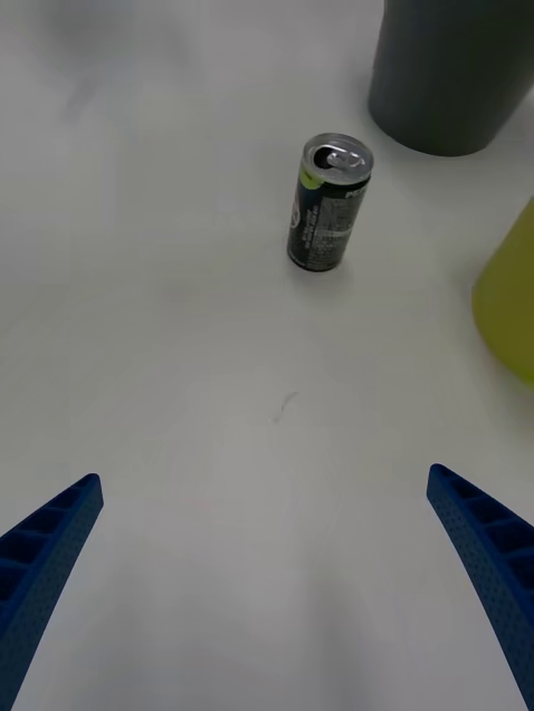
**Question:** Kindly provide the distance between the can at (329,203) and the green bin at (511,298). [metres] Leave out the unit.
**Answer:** 0.155

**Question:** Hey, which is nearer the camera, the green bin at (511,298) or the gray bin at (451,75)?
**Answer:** green bin

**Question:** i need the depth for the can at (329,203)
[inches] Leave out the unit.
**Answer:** 12.5

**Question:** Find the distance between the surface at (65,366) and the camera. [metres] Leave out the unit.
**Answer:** 0.317

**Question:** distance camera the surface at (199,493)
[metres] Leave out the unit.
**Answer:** 0.287

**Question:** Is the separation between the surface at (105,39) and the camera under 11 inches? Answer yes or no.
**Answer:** no

